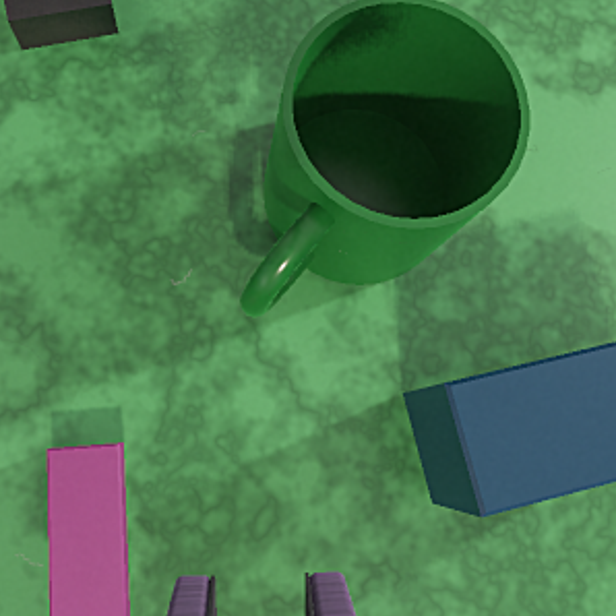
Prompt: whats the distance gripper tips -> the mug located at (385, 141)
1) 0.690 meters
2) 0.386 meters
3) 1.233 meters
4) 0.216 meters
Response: 4) 0.216 meters

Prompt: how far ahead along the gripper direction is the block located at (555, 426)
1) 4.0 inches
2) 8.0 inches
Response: 1) 4.0 inches

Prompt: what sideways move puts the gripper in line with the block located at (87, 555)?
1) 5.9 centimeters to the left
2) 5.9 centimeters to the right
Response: 1) 5.9 centimeters to the left

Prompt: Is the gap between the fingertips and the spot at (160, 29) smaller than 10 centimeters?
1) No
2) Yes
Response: 1) No

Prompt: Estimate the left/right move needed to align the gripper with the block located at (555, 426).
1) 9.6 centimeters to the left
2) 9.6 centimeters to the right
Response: 2) 9.6 centimeters to the right

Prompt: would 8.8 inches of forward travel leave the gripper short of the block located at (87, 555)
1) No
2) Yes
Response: 1) No

